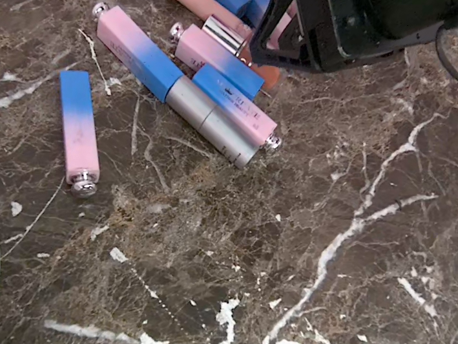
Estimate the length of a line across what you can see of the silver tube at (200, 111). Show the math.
Actual size ≈ 7.3 cm
Edges: (172, 86), (251, 157)
Apparent size = √((251 - 172)² + (157 - 86)²) = 106 px
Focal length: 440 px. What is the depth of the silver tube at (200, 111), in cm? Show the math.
Distance = focal length · actual size / apparent size = 440 · 7.3 / 106 = 30.3 cm
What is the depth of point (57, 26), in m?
0.318
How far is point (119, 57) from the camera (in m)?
0.323
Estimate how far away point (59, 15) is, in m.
0.322
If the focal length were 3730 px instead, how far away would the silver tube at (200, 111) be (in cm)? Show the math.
Distance = focal length · actual size / apparent size = 3730 · 7.3 / 106 = 256.9 cm
